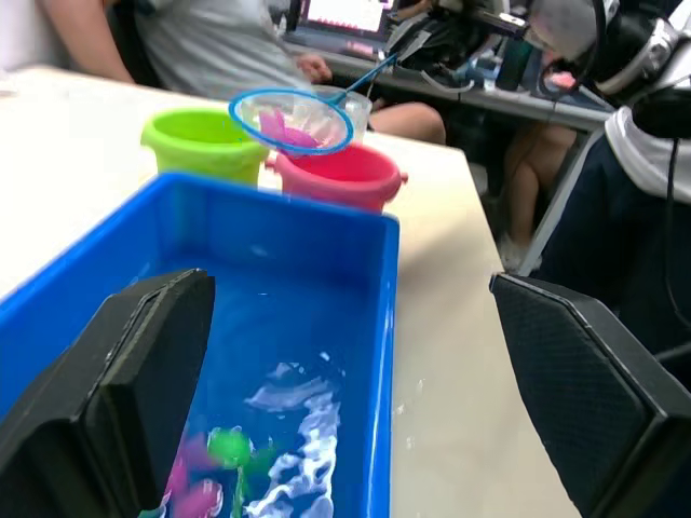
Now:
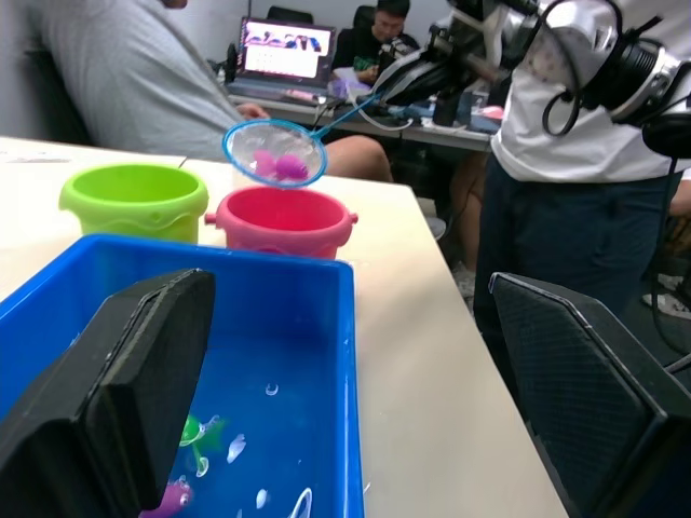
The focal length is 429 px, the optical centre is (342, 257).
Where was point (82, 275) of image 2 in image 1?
[159, 207]
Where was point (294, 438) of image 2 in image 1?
[332, 365]
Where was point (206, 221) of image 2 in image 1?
[266, 166]
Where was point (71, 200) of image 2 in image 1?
[151, 137]
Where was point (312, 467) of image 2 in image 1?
[346, 390]
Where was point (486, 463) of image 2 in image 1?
[503, 409]
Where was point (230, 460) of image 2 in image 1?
[277, 375]
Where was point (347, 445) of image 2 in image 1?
[379, 366]
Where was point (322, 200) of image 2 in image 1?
[374, 156]
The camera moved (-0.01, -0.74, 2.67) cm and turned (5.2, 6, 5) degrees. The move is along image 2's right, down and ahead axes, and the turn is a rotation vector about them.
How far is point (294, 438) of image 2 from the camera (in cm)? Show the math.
In image 1: (332, 365)
Lens distortion: small
With the camera's turn undone = (332, 365) rotated by (-5.2, -6, -5) degrees = (297, 411)
Disparity in y = 411 - 438 = -27 px
Pixels from centre = 411 - 257 = 154 px
Depth = (focal length * move down - pixels from centre * move ahead) / disparity = (429 * (-0.74) - 154 * 2.67) / (-27) = (-317.46 - 411.18) / (-27) = -728.64 / (-27) = 27.0 cm
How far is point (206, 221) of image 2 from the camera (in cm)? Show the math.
In image 1: (266, 166)
Lens distortion: small
With the camera's turn undone = (266, 166) rotated by (-5.2, -6, -5) degrees = (214, 213)
Disparity in x = 214 - 206 = 8 px, too small to triangulate
Depth: about 35.9 cm
